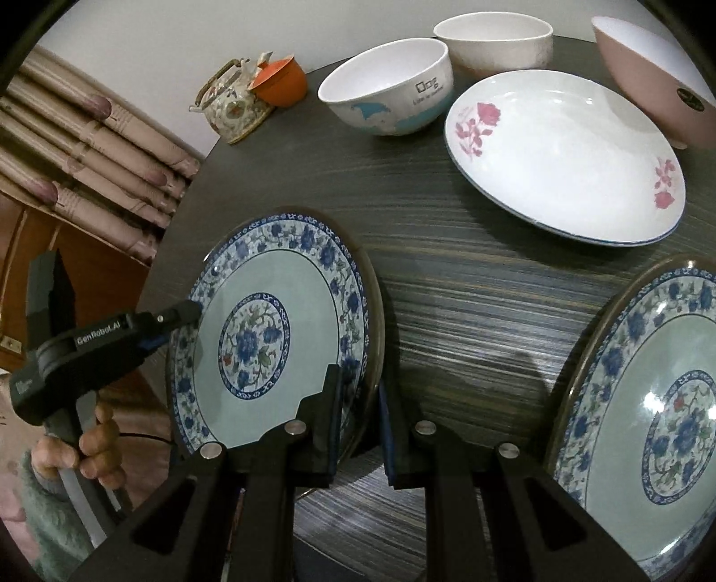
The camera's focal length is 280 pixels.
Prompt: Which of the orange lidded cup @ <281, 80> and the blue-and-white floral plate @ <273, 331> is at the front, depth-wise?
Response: Closer: the blue-and-white floral plate

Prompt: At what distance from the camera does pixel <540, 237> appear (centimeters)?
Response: Looks like 12.8 centimeters.

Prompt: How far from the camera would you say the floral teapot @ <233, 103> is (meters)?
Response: Close to 0.324 meters.

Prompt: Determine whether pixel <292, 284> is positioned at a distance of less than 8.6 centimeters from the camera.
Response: no

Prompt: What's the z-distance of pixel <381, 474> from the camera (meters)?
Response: I'd say 0.131 meters.

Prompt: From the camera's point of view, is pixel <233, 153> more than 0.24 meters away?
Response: yes

